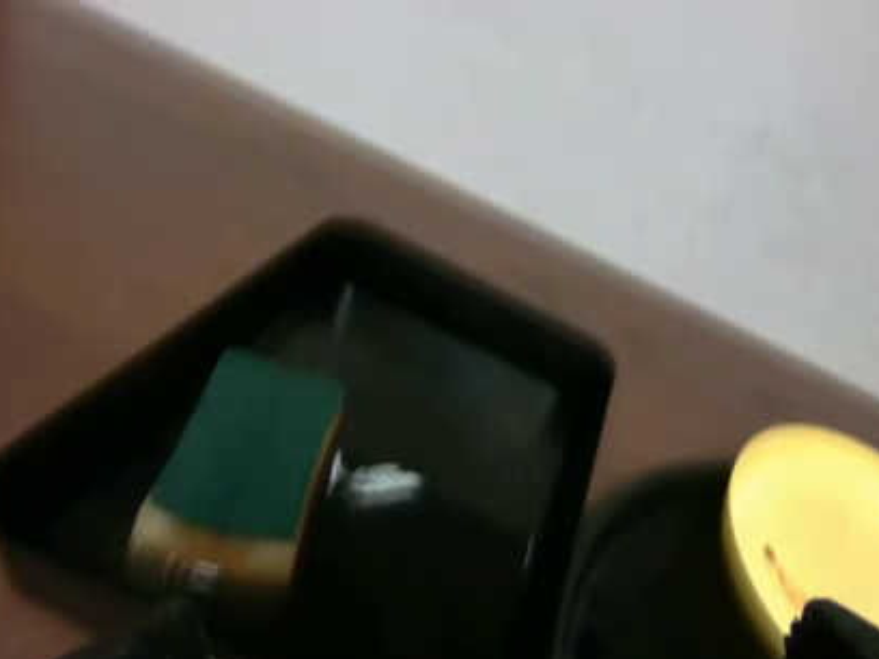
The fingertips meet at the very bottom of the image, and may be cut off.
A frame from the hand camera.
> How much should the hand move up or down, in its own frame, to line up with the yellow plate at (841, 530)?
down 0.182 m
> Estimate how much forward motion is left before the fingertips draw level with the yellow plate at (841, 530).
0.259 m
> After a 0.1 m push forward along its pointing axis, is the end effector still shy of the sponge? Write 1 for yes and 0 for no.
1
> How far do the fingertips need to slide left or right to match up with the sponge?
left 0.093 m
